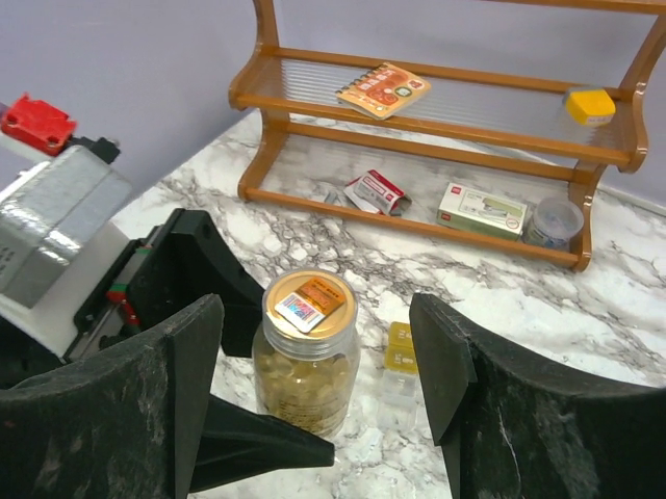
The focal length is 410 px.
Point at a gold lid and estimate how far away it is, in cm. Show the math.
Location: (343, 316)
Edges: (265, 304), (355, 304)
Size in pixels = 355 − 265 = 90 px
Actual size ≈ 3.7 cm
Distance from the camera = focal length × actual size / size in pixels = 410 × 3.7 / 90 = 16.9 cm
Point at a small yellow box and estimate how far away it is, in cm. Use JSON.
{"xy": [590, 106], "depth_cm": 47.1}
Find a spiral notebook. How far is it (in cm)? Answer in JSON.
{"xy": [387, 88], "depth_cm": 51.6}
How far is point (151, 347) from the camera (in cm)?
9.3
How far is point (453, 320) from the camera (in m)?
0.112
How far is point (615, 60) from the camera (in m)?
0.519
